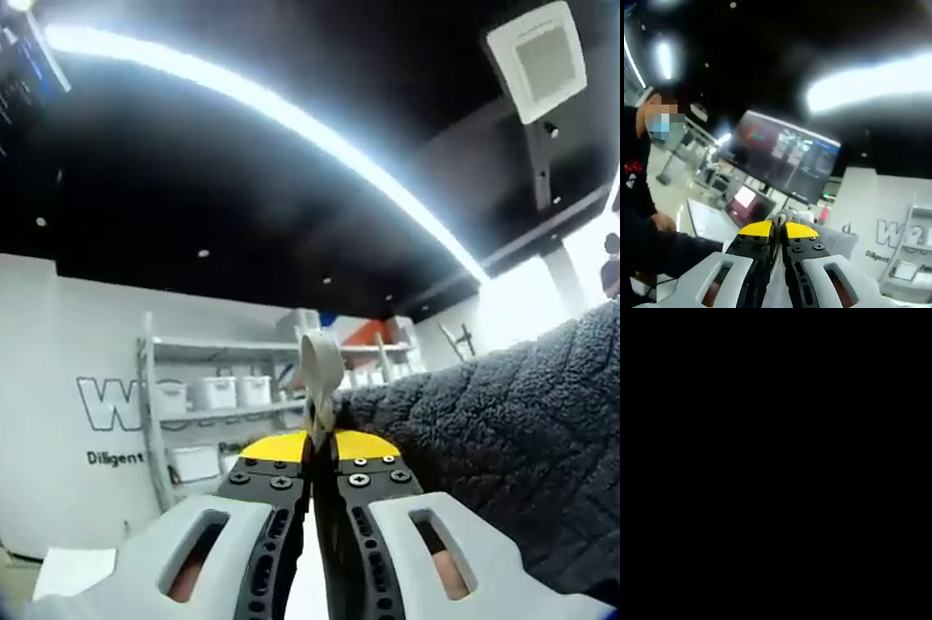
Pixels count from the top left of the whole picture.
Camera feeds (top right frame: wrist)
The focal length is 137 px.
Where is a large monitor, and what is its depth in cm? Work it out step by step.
Position in the image: (785, 163)
Endpoints: (766, 183), (795, 126)
Size in pixels = √((795 - 766)² + (183 - 126)²) = 64 px
Real size ≈ 34.1 cm
Depth = focal length × real size / size in pixels = 137 × 34.1 / 64 = 73.0 cm
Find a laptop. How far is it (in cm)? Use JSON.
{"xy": [743, 201], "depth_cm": 72.4}
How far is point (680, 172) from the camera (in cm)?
325.6
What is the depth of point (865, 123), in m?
1.842
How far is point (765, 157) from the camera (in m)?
0.704
